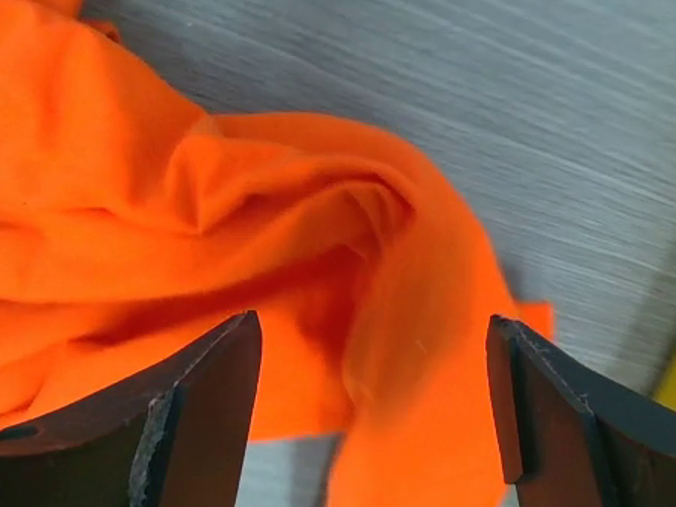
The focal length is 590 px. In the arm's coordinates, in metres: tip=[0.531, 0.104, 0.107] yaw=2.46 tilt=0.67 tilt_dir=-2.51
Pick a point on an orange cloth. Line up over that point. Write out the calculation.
Orange cloth: at (89, 220)
Where the gripper would land: (341, 269)
Gap right in the picture: about -0.079 m
Gap up in the picture: about 0.022 m
Picture right, in the arm's axes = (cos(yaw), sin(yaw)) = (cos(2.46), sin(2.46)) = (-0.777, 0.630)
Picture up, in the arm's axes = (-sin(yaw), cos(yaw)) = (-0.630, -0.777)
Move = gap right * picture right + gap up * picture up = -0.079 * (-0.777, 0.630) + 0.022 * (-0.630, -0.777) = (0.048, -0.067) m
New position = tip + move = (0.531, 0.104) + (0.048, -0.067) = (0.579, 0.037) m
Length of the move = sqrt(0.048^2 + (-0.067)^2) = 0.082 m
Lined up before moving (within 0.02 m)? 0.082 >= 0.02, so no
